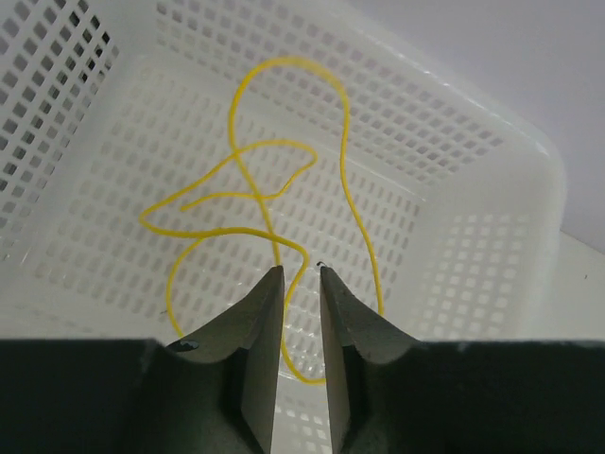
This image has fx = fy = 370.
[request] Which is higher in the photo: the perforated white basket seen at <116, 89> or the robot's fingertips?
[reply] The perforated white basket seen at <116, 89> is higher in the photo.
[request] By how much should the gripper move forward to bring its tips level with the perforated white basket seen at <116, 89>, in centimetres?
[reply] Looks like 17.2 centimetres.
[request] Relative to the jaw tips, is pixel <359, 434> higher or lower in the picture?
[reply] In the picture, pixel <359, 434> appears lower than the jaw tips.
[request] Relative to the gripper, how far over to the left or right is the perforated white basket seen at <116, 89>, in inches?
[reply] Roughly 4.9 inches left.
